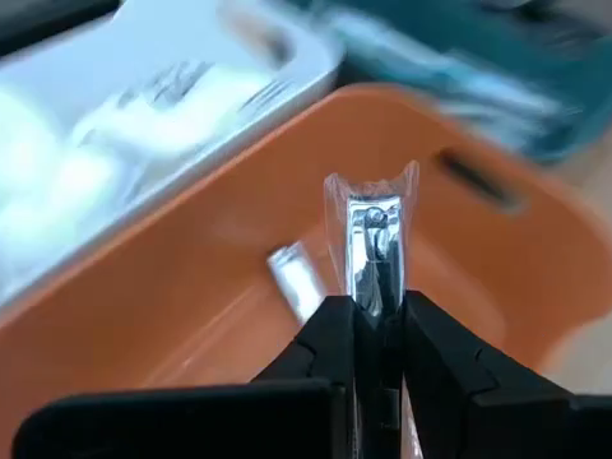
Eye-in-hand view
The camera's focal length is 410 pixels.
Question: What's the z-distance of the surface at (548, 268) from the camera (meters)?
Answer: 0.174 meters or so.

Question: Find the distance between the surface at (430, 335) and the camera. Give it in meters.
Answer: Looks like 0.076 meters.

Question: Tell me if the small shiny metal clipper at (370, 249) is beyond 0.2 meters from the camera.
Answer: no

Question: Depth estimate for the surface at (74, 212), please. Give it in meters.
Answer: Roughly 0.178 meters from the viewpoint.

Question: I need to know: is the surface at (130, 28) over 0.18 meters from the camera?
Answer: yes

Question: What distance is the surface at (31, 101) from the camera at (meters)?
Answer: It's roughly 0.210 meters from the lens.

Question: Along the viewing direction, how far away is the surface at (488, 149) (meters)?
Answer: It's about 0.172 meters away.

